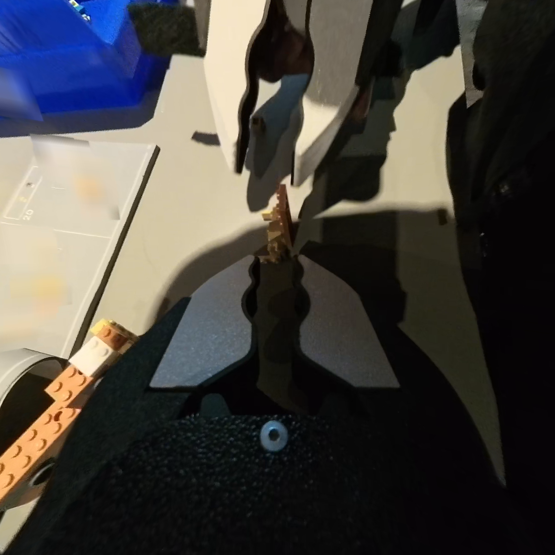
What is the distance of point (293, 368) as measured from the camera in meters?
0.076

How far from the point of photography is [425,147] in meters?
0.172

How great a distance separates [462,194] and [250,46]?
15.6 cm

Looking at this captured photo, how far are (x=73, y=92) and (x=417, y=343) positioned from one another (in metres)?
0.355

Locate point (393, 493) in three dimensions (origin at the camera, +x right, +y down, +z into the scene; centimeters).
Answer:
(2.1, 3.9, 4.1)

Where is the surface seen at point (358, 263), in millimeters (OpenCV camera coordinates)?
(53, -9, 154)

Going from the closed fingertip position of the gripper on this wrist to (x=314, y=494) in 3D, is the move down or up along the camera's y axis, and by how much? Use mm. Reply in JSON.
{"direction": "down", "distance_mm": 49}

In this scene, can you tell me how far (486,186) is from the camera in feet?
0.456

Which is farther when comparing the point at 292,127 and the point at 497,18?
the point at 292,127

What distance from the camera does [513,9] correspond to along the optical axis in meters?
0.109

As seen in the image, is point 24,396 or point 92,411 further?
point 24,396

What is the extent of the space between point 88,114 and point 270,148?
200mm

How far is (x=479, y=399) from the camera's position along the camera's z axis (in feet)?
0.405

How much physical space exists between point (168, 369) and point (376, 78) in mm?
260

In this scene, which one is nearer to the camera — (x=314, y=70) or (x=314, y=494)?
(x=314, y=494)

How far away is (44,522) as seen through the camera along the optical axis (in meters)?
0.041

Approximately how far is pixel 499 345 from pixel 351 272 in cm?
8.7

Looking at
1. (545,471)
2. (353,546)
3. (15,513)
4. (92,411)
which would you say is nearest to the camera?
(353,546)

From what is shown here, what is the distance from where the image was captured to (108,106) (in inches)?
9.14

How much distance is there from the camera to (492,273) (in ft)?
0.448

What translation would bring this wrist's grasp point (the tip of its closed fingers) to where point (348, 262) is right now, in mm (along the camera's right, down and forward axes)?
(48, 0, 12)

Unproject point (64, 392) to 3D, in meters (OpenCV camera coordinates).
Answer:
(-0.108, 0.058, 0.118)

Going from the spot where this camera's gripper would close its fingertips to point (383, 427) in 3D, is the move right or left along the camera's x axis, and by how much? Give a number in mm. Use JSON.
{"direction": "right", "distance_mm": 25}

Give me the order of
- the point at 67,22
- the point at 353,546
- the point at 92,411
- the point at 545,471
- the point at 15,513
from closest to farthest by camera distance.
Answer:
the point at 353,546 → the point at 92,411 → the point at 545,471 → the point at 15,513 → the point at 67,22

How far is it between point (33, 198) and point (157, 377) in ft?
0.834

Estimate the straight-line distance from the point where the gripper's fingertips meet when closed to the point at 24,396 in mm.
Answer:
177

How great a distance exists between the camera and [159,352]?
0.071m
